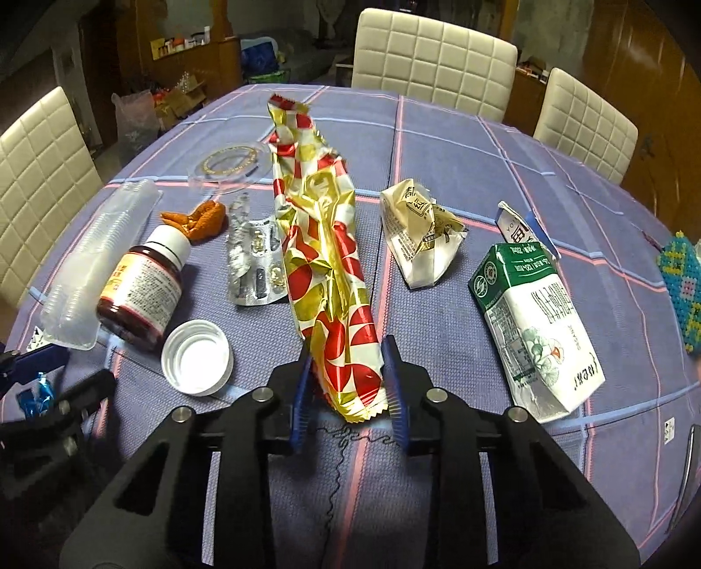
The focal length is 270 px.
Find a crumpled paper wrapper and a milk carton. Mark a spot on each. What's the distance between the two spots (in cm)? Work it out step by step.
Crumpled paper wrapper: at (421, 232), depth ≈ 15.9 cm
Milk carton: at (535, 324), depth ≈ 11.1 cm
Difference in the image plane ≈ 7.1 cm
Depth difference = 15.9 - 11.1 = 4.8 cm
Total distance = sqrt(difference in the image plane^2 + depth difference^2) = sqrt(7.1^2 + 4.8^2) = 8.6 cm
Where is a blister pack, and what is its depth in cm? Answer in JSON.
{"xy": [256, 263], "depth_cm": 15.8}
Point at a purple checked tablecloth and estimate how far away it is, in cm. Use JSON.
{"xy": [460, 145], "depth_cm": 30.8}
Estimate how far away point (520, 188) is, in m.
0.259
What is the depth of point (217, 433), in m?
0.061
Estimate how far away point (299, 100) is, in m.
0.369
